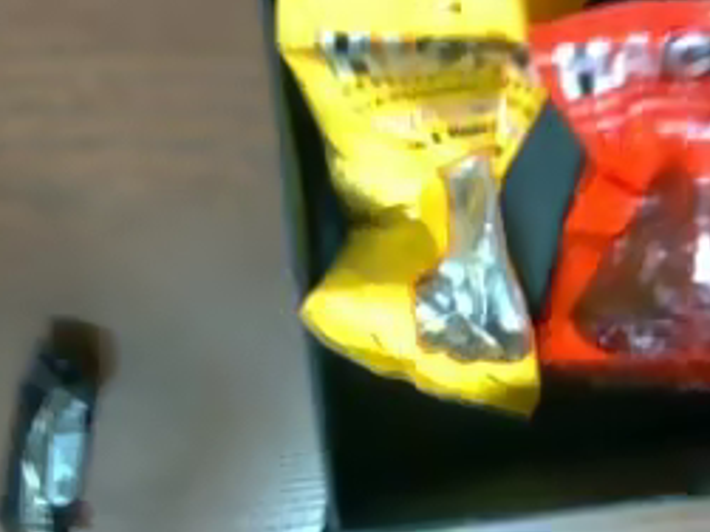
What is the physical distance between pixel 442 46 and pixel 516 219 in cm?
8.3

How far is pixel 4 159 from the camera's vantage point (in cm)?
35.7

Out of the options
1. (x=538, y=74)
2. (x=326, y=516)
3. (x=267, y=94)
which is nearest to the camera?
(x=326, y=516)

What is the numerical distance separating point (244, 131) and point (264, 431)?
117 mm

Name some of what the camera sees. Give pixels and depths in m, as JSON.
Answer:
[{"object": "yellow packet", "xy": [422, 168], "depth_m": 0.289}, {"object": "red packet", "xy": [700, 168], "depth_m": 0.290}, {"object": "small dark wrapped sweet", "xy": [55, 437], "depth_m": 0.344}]

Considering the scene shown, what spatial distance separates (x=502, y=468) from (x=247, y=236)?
0.130 metres

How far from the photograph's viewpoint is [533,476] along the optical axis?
316mm

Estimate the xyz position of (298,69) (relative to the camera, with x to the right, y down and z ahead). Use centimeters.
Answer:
(-1.7, -6.0, 28.1)

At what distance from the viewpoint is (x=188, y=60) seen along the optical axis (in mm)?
351

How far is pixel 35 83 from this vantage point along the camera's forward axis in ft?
1.160

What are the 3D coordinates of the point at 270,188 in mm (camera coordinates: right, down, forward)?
(-32, -30, 354)

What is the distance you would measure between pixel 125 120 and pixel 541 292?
171mm

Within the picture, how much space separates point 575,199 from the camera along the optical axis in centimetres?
34.0

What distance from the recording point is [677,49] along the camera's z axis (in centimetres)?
28.1

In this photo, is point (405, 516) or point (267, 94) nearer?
point (405, 516)

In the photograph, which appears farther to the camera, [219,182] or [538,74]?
[219,182]

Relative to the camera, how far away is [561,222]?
34.7 centimetres

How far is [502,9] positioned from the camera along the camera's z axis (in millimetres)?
299
